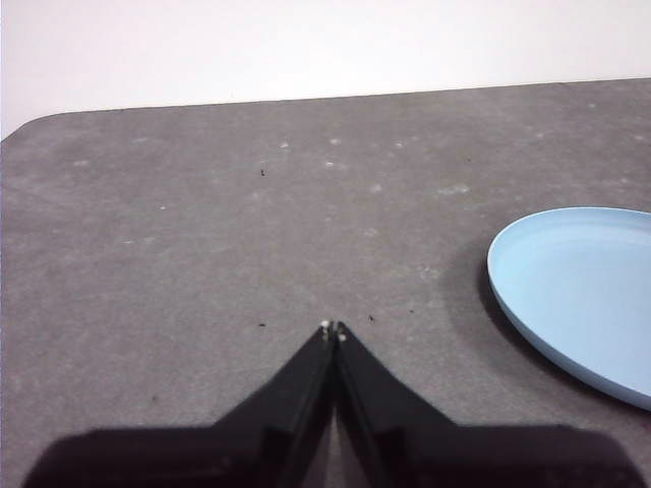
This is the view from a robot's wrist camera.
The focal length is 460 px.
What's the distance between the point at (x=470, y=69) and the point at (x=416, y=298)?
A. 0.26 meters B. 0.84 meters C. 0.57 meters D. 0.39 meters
C. 0.57 meters
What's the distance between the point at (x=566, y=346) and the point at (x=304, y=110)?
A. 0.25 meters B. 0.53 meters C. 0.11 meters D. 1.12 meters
B. 0.53 meters
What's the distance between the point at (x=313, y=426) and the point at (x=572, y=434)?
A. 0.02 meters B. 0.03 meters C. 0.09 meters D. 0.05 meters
D. 0.05 meters
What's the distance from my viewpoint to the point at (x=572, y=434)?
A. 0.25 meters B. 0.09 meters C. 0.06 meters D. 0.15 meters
C. 0.06 meters
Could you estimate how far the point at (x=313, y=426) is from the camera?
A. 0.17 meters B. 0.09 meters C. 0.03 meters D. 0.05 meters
B. 0.09 meters
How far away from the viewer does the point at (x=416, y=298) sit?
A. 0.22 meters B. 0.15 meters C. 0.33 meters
C. 0.33 meters
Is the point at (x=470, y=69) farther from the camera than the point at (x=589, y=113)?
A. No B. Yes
B. Yes
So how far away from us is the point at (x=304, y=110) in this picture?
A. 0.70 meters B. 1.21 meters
A. 0.70 meters
